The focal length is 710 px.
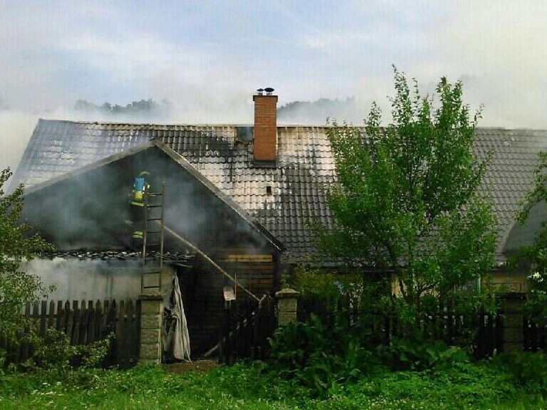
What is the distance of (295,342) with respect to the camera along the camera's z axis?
1117cm

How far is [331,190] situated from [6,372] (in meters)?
6.11

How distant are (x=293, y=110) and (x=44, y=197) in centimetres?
1973

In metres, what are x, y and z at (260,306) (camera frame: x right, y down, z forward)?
(-0.23, 1.79, 12.44)

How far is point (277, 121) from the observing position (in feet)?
73.9

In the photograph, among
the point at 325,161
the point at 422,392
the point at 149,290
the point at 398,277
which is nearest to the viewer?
the point at 422,392

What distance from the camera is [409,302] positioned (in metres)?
11.6

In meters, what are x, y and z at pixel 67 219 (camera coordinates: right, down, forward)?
(-4.46, 0.32, 15.43)

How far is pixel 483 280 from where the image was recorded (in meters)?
11.9

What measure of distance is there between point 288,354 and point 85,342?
3.68 m

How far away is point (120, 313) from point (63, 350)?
125 cm

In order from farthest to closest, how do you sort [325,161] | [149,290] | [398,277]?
[325,161] > [149,290] > [398,277]

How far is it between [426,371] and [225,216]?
705 cm

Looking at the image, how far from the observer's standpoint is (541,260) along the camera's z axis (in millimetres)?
11024

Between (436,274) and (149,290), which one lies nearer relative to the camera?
(436,274)

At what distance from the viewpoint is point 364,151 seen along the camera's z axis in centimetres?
1198

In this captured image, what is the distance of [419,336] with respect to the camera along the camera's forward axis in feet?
36.4

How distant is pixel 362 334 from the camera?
11311 millimetres

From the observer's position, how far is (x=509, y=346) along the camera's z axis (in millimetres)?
11861

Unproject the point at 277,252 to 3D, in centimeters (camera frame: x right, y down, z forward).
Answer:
(9, 108, 1607)

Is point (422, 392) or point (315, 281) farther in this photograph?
point (315, 281)

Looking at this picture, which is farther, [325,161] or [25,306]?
[325,161]

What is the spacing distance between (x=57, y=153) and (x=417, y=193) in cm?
1314
